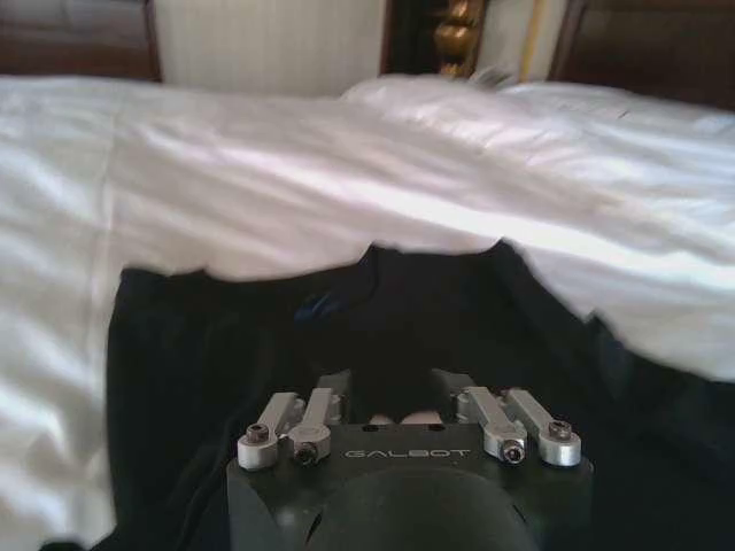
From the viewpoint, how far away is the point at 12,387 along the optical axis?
26.4 cm

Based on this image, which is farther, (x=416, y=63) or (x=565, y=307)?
(x=416, y=63)

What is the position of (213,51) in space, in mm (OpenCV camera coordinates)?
(-1013, -1493, 2909)

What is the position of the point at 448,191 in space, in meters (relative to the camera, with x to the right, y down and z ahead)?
(0.107, -0.123, 0.617)

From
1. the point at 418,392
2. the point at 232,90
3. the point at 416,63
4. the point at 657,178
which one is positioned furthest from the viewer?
the point at 416,63

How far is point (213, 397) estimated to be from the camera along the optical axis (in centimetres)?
26.8

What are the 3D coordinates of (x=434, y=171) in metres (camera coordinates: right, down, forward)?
(0.097, -0.164, 0.674)

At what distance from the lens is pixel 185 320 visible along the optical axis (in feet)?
1.051

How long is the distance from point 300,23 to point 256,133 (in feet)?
8.879

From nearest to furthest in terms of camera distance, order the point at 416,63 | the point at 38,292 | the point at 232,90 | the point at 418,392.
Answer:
the point at 418,392
the point at 38,292
the point at 232,90
the point at 416,63

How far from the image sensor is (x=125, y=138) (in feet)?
2.369

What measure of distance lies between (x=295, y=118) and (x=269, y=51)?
7.931 feet

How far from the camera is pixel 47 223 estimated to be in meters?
0.451

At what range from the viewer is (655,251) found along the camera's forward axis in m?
0.518

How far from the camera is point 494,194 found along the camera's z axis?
0.614 m

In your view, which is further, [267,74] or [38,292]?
[267,74]

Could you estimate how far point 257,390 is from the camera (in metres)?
0.281

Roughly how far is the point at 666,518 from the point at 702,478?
0.044m

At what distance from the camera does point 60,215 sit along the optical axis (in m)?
0.473

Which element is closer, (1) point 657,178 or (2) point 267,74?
(1) point 657,178

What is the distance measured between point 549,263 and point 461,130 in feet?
2.007

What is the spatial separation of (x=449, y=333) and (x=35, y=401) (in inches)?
11.01

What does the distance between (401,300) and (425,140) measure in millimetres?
622
